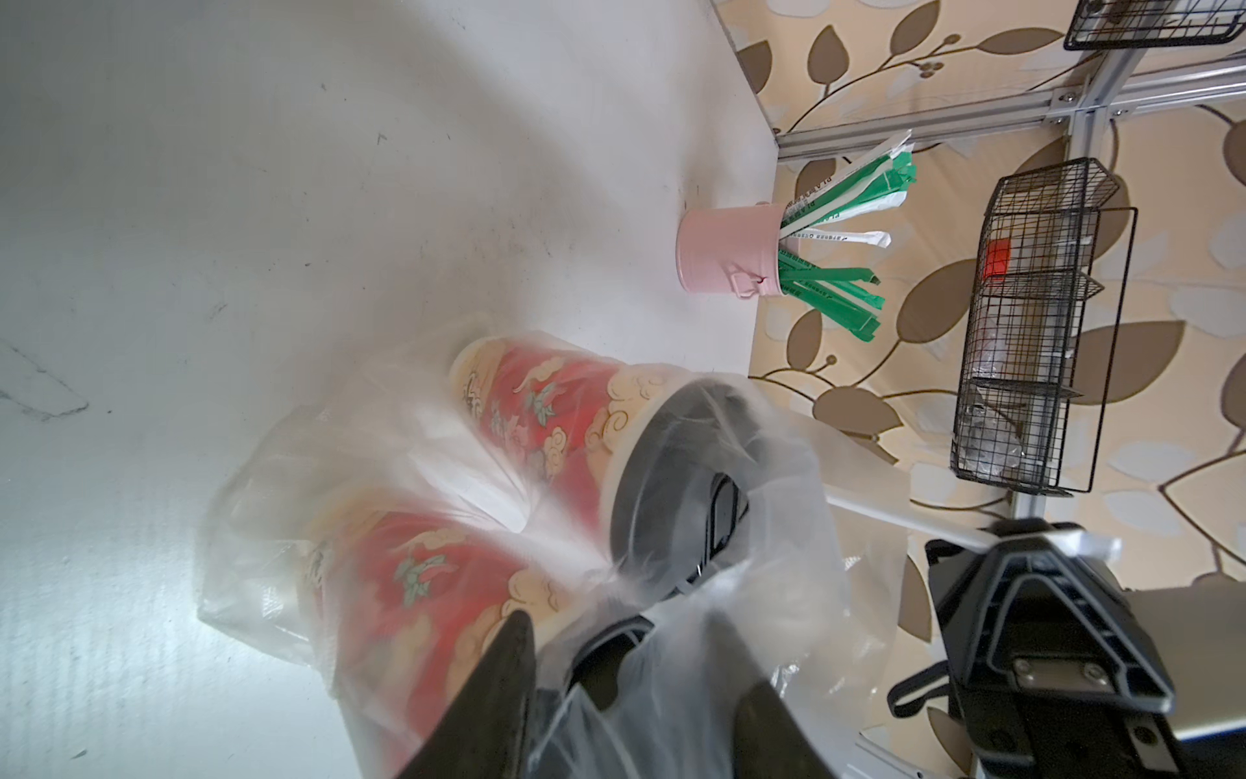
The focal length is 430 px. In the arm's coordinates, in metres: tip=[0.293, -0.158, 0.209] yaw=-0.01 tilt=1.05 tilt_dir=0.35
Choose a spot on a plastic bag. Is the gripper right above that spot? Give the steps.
Plastic bag: at (257, 539)
Spot straight below the gripper: (260, 471)
Gap right in the image ≈ -0.005 m
Gap up in the image ≈ -0.029 m
Image right, in the arm's axes = (cos(yaw), sin(yaw)) = (cos(-0.01), sin(-0.01)) = (1.000, -0.010)
Image up, in the arm's axes = (-sin(yaw), cos(yaw)) = (0.010, 1.000)
Move = gap right * image right + gap up * image up = -0.005 * (1.000, -0.010) + (-0.029) * (0.010, 1.000) = (-0.005, -0.029) m
Target = tip + move = (0.293, -0.158) + (-0.005, -0.029) = (0.288, -0.187) m
Length of the move = sqrt((-0.005)^2 + (-0.029)^2) = 0.029 m
Lined up (within 0.02 m)? 0.029 >= 0.02, so no
